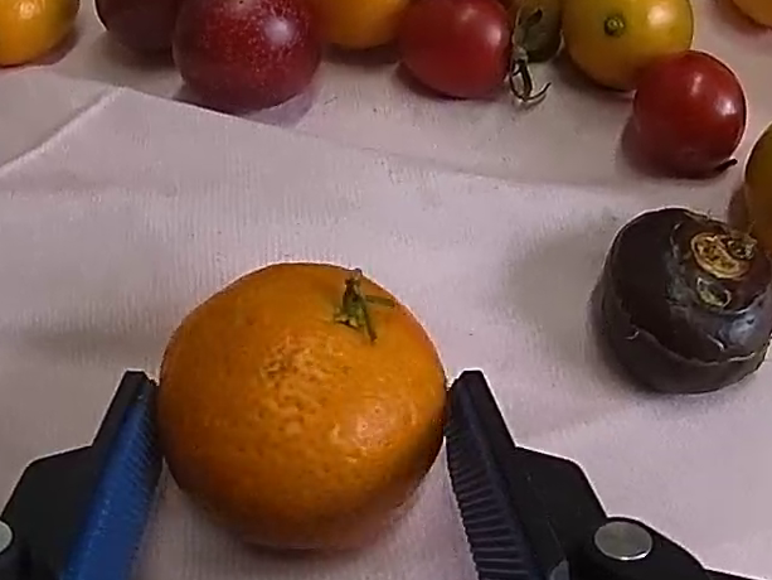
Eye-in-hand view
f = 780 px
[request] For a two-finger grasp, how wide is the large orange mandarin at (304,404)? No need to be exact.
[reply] 4 cm
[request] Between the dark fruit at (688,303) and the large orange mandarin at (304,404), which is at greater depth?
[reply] The dark fruit
